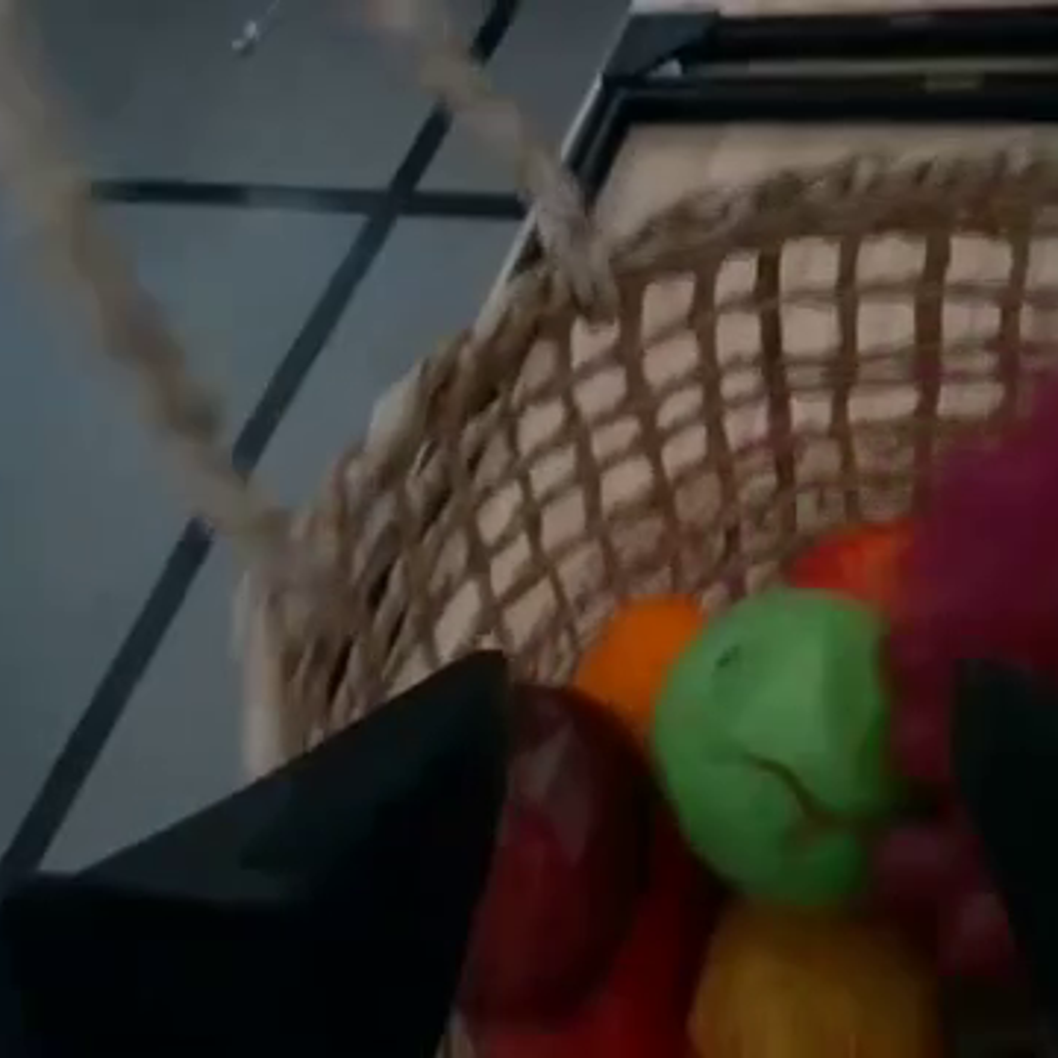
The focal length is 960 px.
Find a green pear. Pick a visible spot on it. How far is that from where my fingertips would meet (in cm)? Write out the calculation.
Where the fingertips would meet: at (751, 705), depth: about 11.0 cm
Green pear: at (768, 733), depth: about 21.6 cm
Ahead = object depth - fingertip depth = 21.6 - 11.0 = 10.6 cm
Right of the fingertips: about 1.4 cm
Down from the fingertips: about 2.5 cm
Total distance = sqrt(ahead^2 + right^2 + down^2) = sqrt(10.6^2 + 1.4^2 + 2.5^2) = 11.0 cm
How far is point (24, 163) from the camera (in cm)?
11.7
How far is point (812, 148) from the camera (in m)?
0.524
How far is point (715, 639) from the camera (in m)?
0.238
